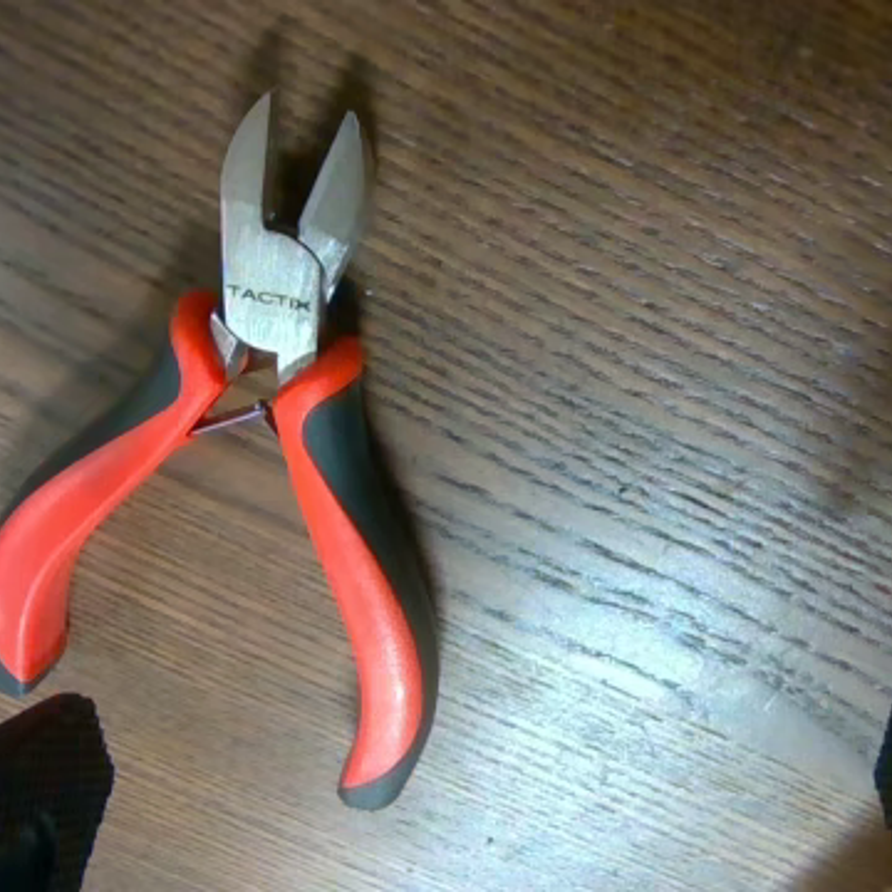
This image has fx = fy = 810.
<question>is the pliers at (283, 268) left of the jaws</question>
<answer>yes</answer>
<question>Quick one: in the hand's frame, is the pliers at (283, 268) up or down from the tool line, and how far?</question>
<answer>up: 5.0 cm</answer>
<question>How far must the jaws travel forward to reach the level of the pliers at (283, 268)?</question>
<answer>2.3 cm</answer>
